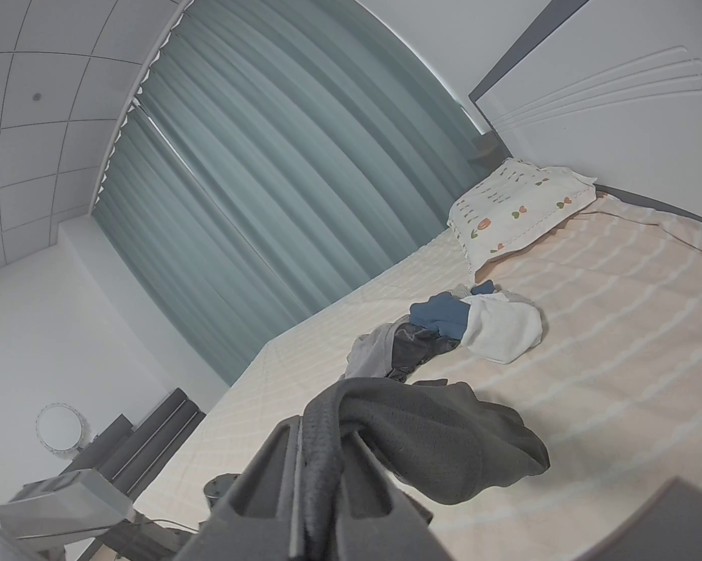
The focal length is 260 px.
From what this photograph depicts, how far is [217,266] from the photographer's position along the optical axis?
2098 millimetres

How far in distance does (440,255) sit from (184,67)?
226.3 cm

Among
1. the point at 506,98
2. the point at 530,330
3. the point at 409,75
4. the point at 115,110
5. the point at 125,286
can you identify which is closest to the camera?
the point at 530,330

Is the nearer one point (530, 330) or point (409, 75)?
point (530, 330)

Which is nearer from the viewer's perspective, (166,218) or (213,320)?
(166,218)

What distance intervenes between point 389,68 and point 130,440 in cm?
355.0

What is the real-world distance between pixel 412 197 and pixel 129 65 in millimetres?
2477

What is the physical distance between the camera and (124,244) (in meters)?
2.261

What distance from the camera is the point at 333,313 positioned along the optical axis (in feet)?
4.719

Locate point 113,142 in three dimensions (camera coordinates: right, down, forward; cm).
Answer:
(-228.8, -140.8, 173.9)

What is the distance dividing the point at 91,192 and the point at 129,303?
4.564 ft

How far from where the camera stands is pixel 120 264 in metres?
2.312

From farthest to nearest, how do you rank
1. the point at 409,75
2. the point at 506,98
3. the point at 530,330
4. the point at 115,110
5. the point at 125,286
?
the point at 125,286, the point at 115,110, the point at 409,75, the point at 506,98, the point at 530,330

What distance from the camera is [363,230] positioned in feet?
5.692

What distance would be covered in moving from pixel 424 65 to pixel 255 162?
4.120 feet

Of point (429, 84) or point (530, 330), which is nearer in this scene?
point (530, 330)

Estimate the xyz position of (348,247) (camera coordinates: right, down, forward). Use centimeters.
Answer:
(-1.4, -22.5, 180.3)

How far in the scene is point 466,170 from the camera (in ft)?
4.816

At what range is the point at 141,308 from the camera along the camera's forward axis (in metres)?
2.326

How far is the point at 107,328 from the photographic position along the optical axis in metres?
2.069

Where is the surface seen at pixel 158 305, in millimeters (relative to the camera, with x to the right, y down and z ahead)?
(-2201, 296, 2502)

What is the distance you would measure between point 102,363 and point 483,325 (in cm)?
320.8

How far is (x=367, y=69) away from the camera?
131.8 cm
